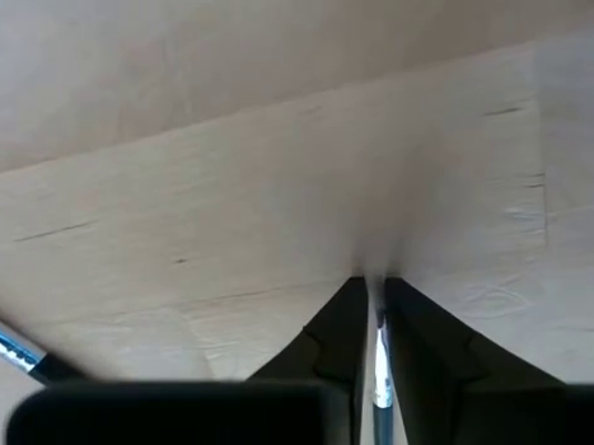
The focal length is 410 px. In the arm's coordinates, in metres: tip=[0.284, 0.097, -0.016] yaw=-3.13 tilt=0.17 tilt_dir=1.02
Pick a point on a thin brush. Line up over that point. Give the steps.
Thin brush: at (379, 362)
Where the gripper would land: (380, 295)
Offset right in the picture ~ 0.001 m
Offset up in the picture ~ -0.019 m
Picture right, in the arm's axes = (cos(yaw), sin(yaw)) = (cos(-3.13), sin(-3.13)) = (-1.000, -0.012)
Picture up, in the arm's axes = (-sin(yaw), cos(yaw)) = (0.012, -1.000)
Move = offset right * picture right + offset up * picture up = 0.001 * (-1.000, -0.012) + (-0.019) * (0.012, -1.000) = (-0.001, 0.019) m
Target = tip + move = (0.284, 0.097) + (-0.001, 0.019) = (0.283, 0.116) m
Distance to move = sqrt((-0.001)**2 + 0.019**2) = 0.019 m
Lined up already (within 0.02 m)? 0.019 < 0.02, so yes
